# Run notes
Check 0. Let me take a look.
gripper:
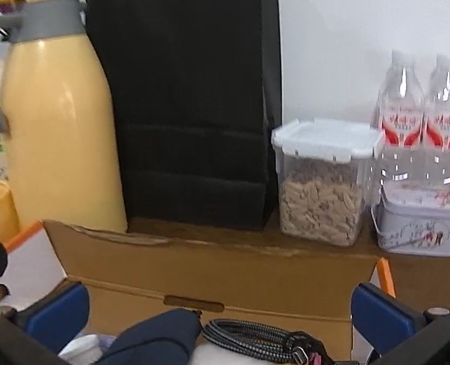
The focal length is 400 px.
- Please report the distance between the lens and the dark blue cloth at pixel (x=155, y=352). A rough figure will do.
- Approximately 213 millimetres.
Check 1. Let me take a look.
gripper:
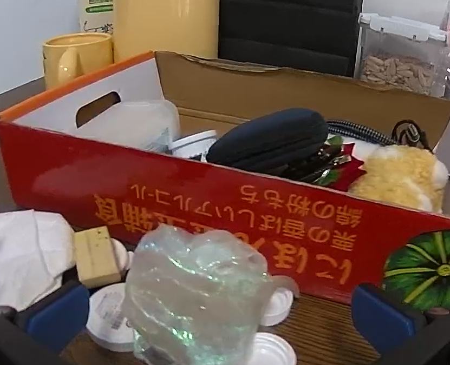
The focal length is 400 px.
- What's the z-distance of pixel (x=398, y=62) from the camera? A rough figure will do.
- It's 462 millimetres away.
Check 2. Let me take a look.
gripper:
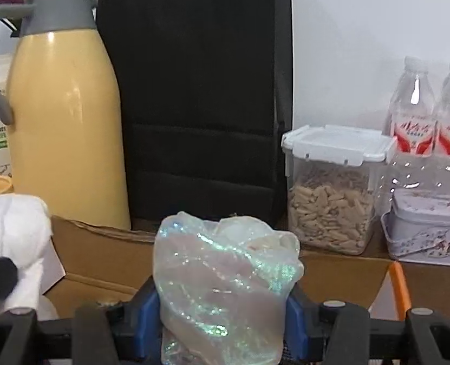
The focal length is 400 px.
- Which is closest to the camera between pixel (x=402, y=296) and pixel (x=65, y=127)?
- Closer: pixel (x=402, y=296)
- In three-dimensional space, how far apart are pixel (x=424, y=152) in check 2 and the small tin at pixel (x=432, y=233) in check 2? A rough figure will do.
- Close to 110 millimetres.
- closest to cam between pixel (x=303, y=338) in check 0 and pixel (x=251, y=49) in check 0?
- Going with pixel (x=303, y=338) in check 0.
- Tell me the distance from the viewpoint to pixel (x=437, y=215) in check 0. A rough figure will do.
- About 411 millimetres from the camera.
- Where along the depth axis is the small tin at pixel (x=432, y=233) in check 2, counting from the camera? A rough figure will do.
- I'd say 400 millimetres.
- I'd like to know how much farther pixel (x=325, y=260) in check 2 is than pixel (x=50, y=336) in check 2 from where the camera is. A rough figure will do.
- That's about 214 millimetres.
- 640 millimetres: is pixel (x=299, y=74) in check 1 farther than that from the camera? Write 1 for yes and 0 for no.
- 0
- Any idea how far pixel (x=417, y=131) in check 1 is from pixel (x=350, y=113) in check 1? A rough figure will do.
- My estimate is 119 millimetres.
